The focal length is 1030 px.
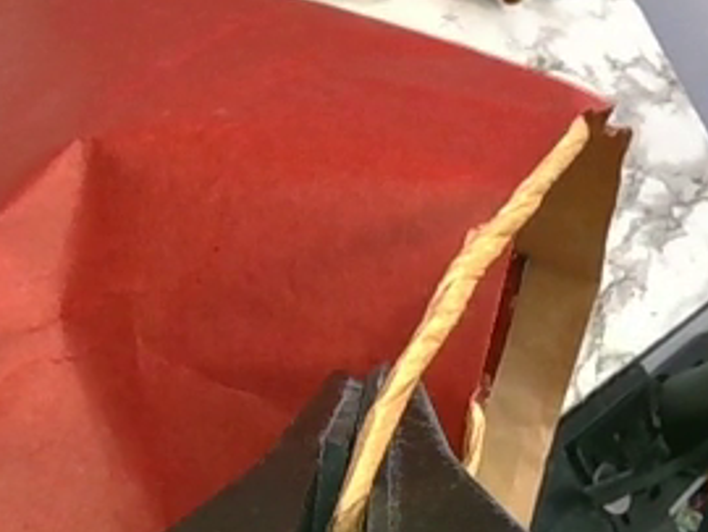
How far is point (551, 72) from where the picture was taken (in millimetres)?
730

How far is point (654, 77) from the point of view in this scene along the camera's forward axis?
81.7 cm

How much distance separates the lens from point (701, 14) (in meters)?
0.852

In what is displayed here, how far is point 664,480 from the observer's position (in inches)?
24.38

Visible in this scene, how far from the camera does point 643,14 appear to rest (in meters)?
0.885

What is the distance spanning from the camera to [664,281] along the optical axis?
2.356ft

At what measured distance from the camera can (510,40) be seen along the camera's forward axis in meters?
0.711

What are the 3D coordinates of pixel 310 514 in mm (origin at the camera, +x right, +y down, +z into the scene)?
(-4, 22, 91)

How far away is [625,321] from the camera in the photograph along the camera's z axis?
0.673 metres

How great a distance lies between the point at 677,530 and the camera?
0.622 m
